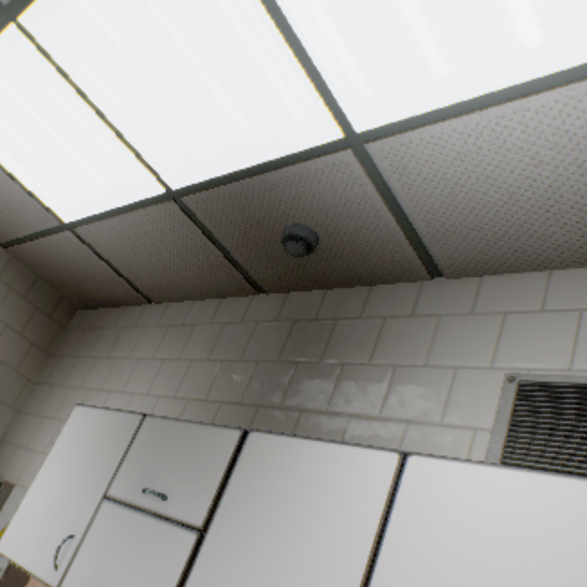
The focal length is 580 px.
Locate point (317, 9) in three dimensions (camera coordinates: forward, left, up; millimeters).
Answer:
(1810, -53, 825)

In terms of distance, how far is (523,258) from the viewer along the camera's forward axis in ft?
7.85

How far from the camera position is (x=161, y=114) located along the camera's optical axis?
2358mm

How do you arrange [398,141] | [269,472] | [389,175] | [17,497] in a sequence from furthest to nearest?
[17,497]
[389,175]
[398,141]
[269,472]

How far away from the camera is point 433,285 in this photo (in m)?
2.66

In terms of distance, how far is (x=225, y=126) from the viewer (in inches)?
90.7

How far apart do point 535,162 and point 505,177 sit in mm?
105

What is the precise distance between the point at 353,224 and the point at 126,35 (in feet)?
3.78

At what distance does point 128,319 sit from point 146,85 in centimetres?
204

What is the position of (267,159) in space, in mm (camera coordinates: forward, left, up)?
(2381, 122, 529)

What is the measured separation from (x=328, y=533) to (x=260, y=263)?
163 centimetres

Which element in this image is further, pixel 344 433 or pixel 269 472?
pixel 344 433

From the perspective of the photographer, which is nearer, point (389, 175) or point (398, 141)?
point (398, 141)

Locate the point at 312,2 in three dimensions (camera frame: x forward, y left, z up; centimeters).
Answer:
(180, -4, 84)

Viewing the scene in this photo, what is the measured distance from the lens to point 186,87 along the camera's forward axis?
220 centimetres

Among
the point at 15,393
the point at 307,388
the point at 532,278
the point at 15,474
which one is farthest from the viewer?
the point at 15,393

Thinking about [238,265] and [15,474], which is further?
[15,474]

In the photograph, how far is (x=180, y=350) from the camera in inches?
132

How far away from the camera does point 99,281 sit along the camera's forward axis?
153 inches

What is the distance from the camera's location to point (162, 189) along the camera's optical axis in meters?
2.77

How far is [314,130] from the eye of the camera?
2187mm

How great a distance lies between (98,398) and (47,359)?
1000 mm

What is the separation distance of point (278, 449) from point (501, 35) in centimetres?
136
